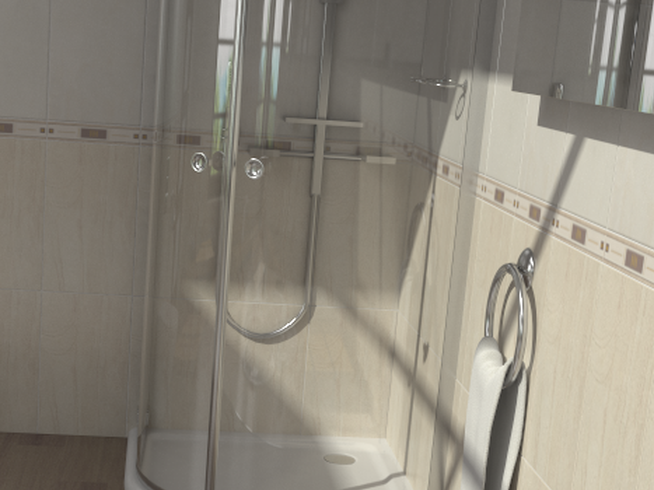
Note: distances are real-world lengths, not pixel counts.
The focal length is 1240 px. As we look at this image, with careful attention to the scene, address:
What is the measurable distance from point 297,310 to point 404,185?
0.44m

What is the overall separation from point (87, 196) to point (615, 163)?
85.4 inches

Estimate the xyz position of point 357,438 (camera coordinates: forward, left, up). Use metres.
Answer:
(3.42, -0.09, -0.54)

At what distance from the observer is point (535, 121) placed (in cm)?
287

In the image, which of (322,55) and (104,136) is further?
(104,136)

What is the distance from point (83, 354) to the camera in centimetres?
416

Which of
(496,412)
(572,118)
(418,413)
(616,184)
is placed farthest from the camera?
(418,413)

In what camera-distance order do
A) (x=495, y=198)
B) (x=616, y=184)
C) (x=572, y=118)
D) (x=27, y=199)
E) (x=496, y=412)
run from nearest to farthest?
1. (x=616, y=184)
2. (x=572, y=118)
3. (x=496, y=412)
4. (x=495, y=198)
5. (x=27, y=199)

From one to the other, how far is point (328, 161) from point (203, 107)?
0.37 m

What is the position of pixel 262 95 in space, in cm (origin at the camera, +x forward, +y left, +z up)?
(327, 17, 39)

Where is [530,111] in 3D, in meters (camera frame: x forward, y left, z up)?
(2.92, -0.47, 0.31)

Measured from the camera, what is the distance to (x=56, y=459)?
3950 millimetres

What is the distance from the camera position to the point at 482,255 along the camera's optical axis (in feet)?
10.6

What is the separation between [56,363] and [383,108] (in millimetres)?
1570

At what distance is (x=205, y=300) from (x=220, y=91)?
0.57 metres

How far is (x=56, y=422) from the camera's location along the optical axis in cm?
419

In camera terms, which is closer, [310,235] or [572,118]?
[572,118]

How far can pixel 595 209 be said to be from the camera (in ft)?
8.03

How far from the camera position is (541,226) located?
109 inches

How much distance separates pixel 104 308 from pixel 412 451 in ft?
4.15

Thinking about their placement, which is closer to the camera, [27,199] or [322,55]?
[322,55]

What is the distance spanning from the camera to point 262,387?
11.1ft

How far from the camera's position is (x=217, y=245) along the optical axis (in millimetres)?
3366
